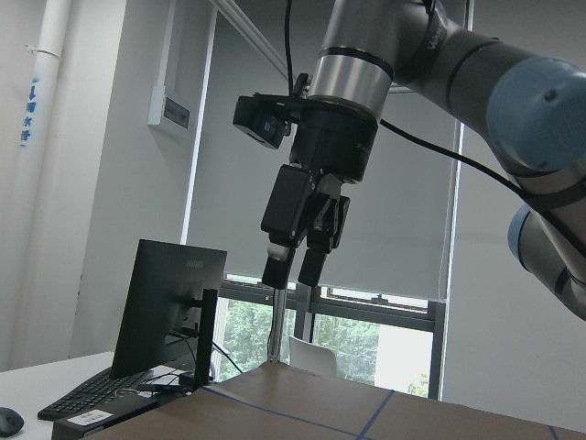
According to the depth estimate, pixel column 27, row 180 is 2237 mm from the camera.
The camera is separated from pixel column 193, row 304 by 1214 mm.
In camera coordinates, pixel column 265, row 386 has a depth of 1119 mm.
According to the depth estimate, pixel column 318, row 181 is 383 mm from the camera.
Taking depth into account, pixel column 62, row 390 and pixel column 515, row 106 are 1304 mm apart.
